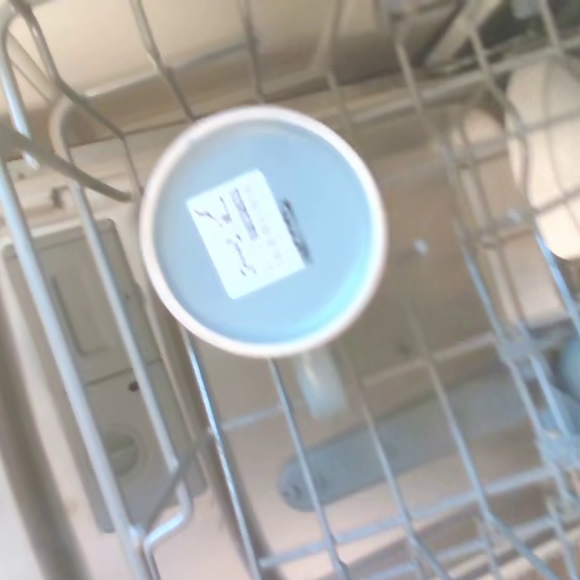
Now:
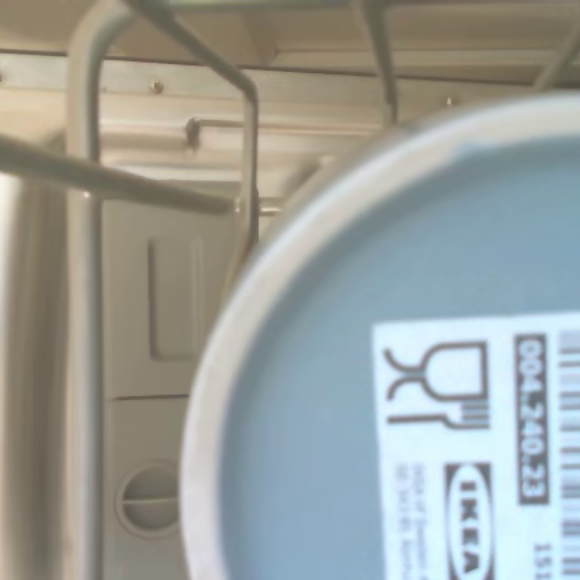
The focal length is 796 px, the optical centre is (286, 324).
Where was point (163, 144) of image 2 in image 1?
[39, 211]
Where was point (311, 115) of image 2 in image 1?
[132, 162]
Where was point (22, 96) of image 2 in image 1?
out of view
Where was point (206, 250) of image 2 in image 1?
[91, 272]
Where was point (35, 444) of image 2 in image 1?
[17, 441]
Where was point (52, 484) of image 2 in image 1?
[38, 467]
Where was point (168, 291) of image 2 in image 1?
[75, 308]
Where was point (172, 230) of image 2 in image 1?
[64, 265]
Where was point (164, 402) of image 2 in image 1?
[98, 384]
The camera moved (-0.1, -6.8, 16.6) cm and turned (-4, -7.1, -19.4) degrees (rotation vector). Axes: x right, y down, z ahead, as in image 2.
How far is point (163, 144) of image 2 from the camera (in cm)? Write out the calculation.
Same point in image 1: (39, 211)
Lens distortion: small
Without the rotation = (39, 211) rotated by (4, 7.1, 19.4) degrees = (199, 100)
Shift in y = 100 - 144 = -44 px
Pixels from centre = 100 - 324 = -224 px
Depth = (focal length * move down - pixels from centre * move ahead) / shift = (796 * (-6.8) - (-224) * 16.6) / (-44) = (-5412.8 - (-3718.4)) / (-44) = -1694.4 / (-44) = 38.5 cm
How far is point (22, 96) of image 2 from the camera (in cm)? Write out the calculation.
Same point in image 1: out of view, so can't triangulate
Estimated depth: about 37.2 cm
